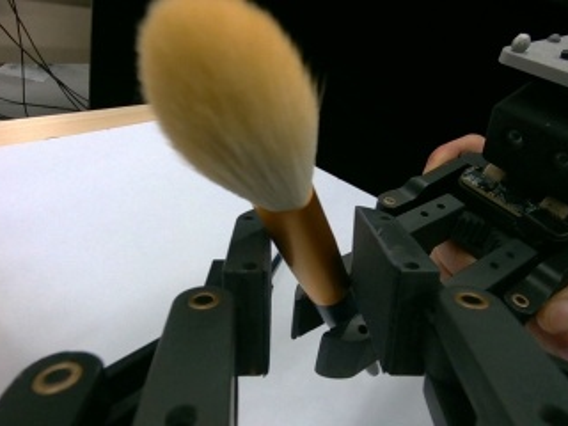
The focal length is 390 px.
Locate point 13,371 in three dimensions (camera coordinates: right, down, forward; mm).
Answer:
(-147, 86, 206)

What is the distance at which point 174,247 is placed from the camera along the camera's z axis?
33.2 cm

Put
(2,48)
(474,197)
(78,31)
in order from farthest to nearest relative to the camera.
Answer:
1. (78,31)
2. (2,48)
3. (474,197)

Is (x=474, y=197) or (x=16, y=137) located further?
(x=16, y=137)

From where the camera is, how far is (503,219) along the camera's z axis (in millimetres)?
159

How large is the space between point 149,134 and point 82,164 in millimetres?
127

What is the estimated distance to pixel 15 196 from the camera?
1.071 ft

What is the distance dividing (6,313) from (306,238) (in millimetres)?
234

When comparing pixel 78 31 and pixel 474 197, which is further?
pixel 78 31

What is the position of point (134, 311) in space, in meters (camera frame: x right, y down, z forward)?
(-0.103, 0.068, 0.264)

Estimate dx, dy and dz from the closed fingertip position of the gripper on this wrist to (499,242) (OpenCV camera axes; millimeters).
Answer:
(80, 4, 45)

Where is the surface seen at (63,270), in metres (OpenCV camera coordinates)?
(-0.159, 0.042, 0.275)

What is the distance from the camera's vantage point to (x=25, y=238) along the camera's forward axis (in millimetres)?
290

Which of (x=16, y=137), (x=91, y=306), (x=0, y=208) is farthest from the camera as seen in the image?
(x=16, y=137)

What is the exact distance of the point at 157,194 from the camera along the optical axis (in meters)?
0.393

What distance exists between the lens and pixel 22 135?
0.450 meters

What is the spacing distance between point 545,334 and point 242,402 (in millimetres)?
165

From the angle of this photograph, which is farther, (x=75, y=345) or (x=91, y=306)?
(x=91, y=306)

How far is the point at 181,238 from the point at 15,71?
2.338m

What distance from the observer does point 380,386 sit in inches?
10.73

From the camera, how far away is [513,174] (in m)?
0.163

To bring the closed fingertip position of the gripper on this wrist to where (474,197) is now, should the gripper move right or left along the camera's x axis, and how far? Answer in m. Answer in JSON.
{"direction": "right", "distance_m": 0.074}

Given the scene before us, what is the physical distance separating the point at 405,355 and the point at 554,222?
0.120 meters

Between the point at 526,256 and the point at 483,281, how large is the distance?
0.99 inches

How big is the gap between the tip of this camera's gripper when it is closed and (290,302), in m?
0.214

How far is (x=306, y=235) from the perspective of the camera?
90 mm

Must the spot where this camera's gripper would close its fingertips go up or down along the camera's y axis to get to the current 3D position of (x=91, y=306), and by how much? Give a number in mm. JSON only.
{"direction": "down", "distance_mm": 55}
